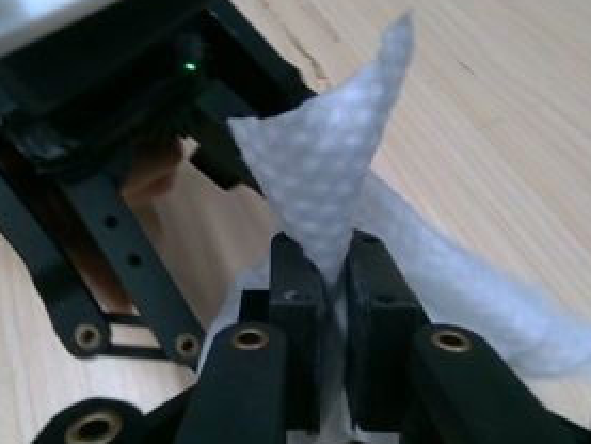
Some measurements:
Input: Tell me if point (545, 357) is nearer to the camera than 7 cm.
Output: No
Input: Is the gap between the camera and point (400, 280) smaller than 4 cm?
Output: No
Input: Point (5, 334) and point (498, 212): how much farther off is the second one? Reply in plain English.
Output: The gap is 4.0 cm.
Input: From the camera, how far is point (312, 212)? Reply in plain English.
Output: Its depth is about 8.8 cm.
